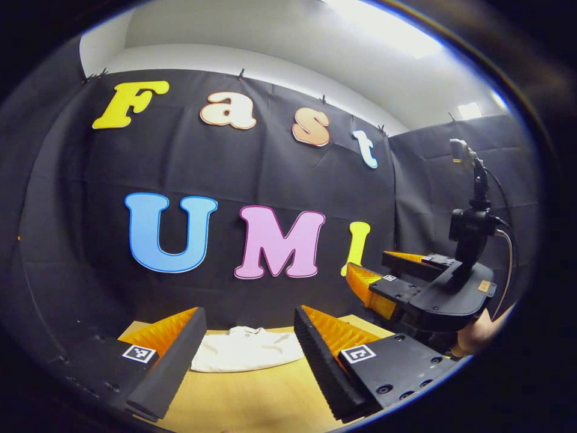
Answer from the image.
> How far apart, point to point, are pixel 251,185 and pixel 185,264? Report lengths in centimetres. A rough figure will do.
44 cm
> Can you tell how far pixel 185,264 is from the camera? Report lengths in centimetres. A rough figure will do.
63 cm
> does the camera sit more than 50 cm from pixel 251,185
True or false?
true
> Tell me how far into the scene pixel 139,270 sits, measured from the camera. Report lengths in centimetres. A rough figure will do.
57 cm
> Tell me whether pixel 321,266 is closer to the camera than pixel 204,296. True or false?
false
> Determine the distance from pixel 321,266 to pixel 204,296. Report lengths in centimetres. A rough figure will do.
54 cm
